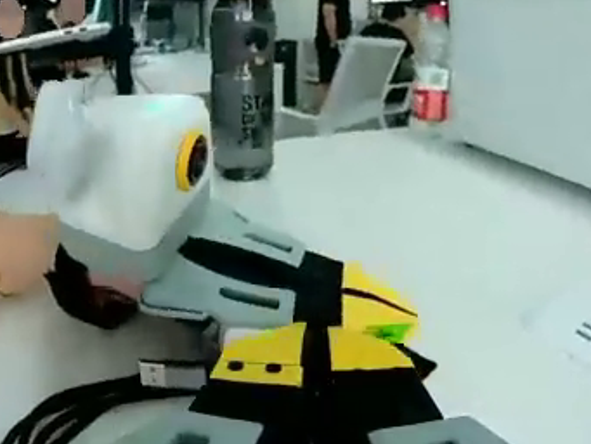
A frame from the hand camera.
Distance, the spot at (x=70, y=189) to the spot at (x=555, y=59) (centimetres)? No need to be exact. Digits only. 49
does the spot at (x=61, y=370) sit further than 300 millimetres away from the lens No.
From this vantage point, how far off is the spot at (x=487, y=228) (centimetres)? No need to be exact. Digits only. 31
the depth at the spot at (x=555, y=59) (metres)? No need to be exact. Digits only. 0.33
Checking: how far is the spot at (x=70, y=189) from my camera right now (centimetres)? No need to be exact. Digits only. 12
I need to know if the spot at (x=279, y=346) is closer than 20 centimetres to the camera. Yes.
